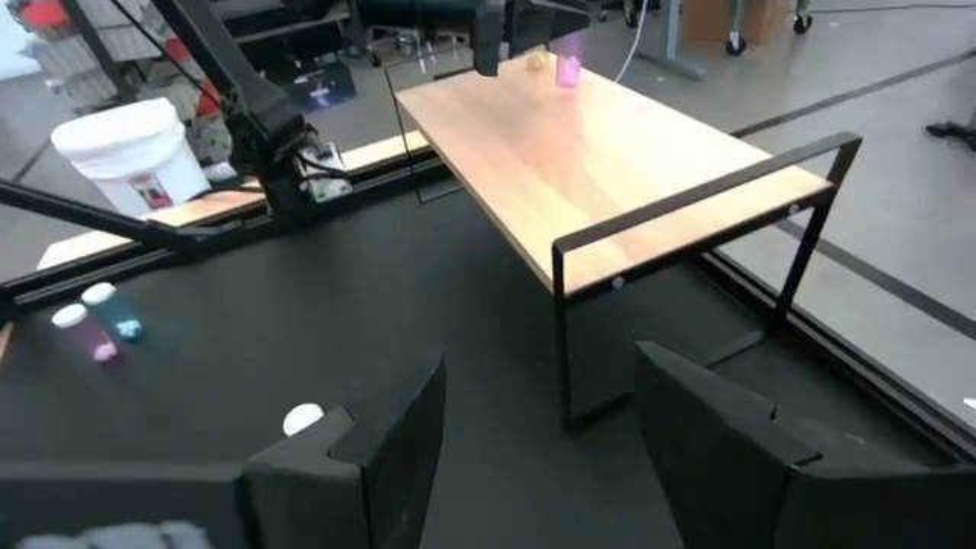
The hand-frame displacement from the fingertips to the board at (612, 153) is 8.4cm right, 1.1cm up and 29.8cm forward.
